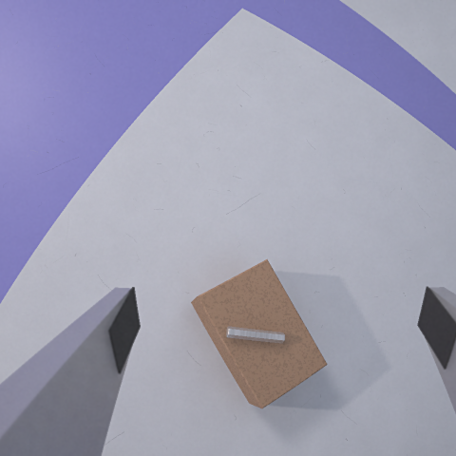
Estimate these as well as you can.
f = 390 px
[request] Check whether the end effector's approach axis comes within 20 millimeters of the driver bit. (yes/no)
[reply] No
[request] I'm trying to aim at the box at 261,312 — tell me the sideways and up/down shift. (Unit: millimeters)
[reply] left: 5, down: 50
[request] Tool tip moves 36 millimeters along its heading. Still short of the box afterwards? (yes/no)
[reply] Yes
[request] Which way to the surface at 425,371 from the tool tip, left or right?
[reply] right
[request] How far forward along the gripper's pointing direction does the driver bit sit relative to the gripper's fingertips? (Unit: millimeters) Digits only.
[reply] 63
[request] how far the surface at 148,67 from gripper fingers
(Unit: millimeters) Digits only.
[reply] 230
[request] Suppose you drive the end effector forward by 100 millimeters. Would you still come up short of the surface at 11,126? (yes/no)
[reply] Yes
